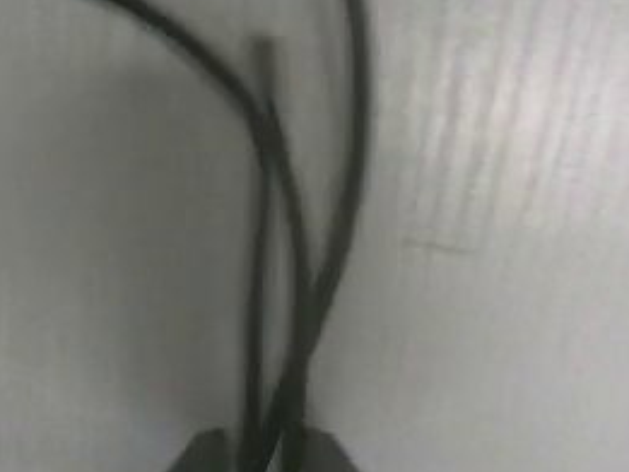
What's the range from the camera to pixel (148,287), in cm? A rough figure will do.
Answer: 15 cm
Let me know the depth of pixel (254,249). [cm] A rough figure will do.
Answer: 15 cm
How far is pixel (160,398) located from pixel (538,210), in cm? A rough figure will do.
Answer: 7 cm
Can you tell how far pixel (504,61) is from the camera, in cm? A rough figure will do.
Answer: 14 cm
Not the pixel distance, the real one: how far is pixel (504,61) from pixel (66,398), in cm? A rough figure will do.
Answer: 9 cm
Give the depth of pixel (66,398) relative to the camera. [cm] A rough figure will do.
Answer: 15 cm
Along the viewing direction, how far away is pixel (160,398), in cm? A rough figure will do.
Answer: 15 cm
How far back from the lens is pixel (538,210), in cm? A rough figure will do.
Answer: 15 cm
